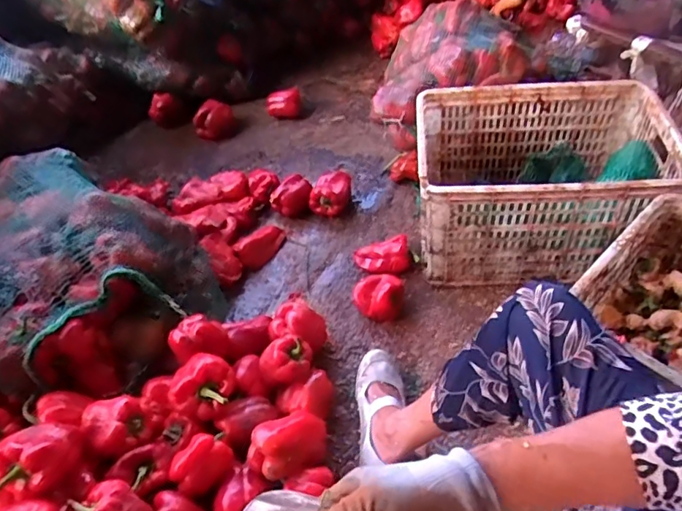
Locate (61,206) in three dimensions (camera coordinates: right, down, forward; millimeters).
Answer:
(-542, -95, 1085)

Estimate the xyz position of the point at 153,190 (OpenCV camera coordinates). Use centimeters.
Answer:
(-47.3, -16.6, 138.9)

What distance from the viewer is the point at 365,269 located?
1266 mm

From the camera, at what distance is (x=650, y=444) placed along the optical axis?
0.37 metres

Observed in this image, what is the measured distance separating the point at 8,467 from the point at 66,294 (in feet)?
1.00

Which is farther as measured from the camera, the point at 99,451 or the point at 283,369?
the point at 283,369

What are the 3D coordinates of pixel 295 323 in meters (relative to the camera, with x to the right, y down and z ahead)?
(-0.087, 0.132, 1.047)

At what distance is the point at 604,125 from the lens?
1232 mm

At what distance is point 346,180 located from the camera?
4.569 ft

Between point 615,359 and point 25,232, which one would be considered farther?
point 25,232

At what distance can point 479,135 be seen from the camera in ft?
4.29

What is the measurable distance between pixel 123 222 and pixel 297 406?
1.618 feet

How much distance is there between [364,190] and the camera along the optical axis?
4.844 feet

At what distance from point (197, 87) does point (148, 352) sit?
3.406 ft

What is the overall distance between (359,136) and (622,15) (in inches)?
31.37

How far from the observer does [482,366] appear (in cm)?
69.6

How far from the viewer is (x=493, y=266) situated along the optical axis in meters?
1.17

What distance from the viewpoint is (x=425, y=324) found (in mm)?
1107

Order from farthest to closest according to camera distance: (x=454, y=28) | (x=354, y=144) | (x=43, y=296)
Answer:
(x=354, y=144)
(x=454, y=28)
(x=43, y=296)

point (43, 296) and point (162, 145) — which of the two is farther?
point (162, 145)

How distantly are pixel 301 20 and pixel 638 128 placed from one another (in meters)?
1.18

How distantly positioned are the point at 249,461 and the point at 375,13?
5.754 feet

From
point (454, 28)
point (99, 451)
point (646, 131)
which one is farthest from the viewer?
point (454, 28)
